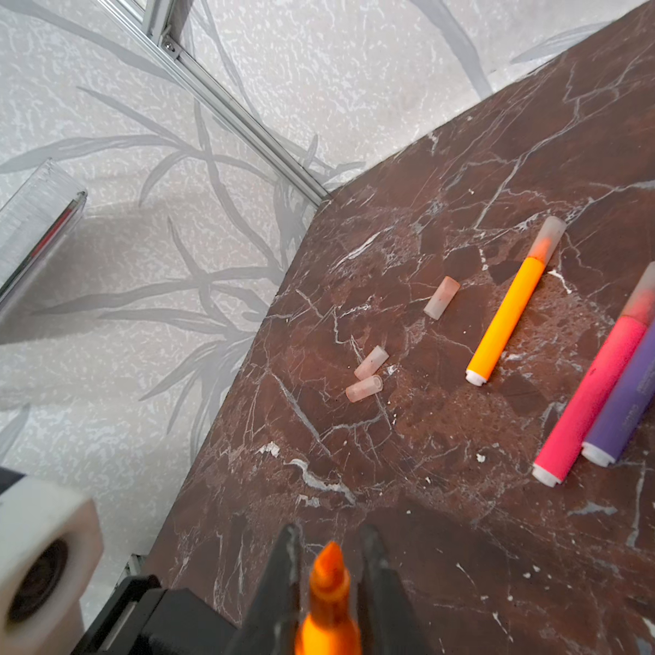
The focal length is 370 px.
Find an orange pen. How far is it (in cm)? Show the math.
Position in the image: (496, 337)
Edges: (472, 383), (558, 219)
Size in pixels = √((558 - 472)² + (383 - 219)²) = 185 px
Actual size ≈ 13.4 cm
Depth = focal length · actual size / size in pixels = 370 · 13.4 / 185 = 26.8 cm
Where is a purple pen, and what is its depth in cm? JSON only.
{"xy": [634, 389], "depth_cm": 18.9}
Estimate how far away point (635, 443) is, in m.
0.188
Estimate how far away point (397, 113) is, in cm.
58.6
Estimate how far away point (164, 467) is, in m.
0.646
